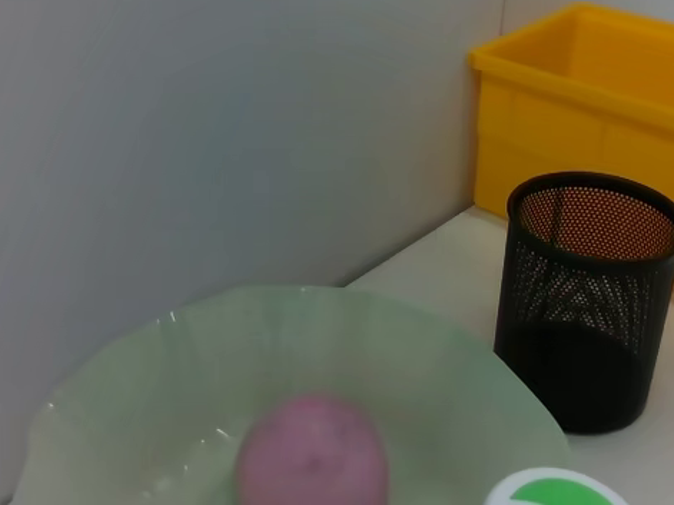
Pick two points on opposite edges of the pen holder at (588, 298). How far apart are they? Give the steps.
Actual span: about 7.8 cm
Edge pixels: (501, 281), (665, 323)
Span in the image = sqrt((665 - 501)^2 + (323 - 281)^2) = 169 px
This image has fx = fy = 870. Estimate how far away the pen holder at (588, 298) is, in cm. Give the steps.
Distance from the camera = focal length * actual span / span in the image = 870 * 7.8 / 169 = 40.2 cm
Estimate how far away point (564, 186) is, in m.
0.46
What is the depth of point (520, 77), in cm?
53.8
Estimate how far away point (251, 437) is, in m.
0.38
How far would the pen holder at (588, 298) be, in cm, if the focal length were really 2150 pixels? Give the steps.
Distance from the camera = focal length * actual span / span in the image = 2150 * 7.8 / 169 = 99.2 cm
